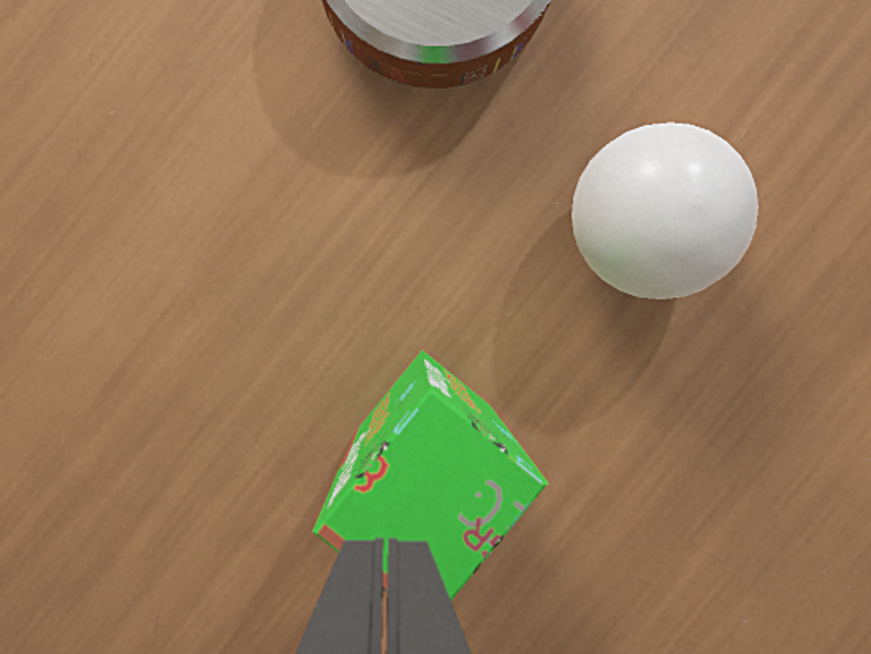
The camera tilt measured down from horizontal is 87 deg.
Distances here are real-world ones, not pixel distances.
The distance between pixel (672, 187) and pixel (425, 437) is 109mm.
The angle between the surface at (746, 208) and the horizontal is 40 deg.
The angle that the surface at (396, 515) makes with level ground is 0 deg.
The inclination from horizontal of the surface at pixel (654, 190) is 23 deg.
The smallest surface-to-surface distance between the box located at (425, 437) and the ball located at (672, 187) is 57mm.
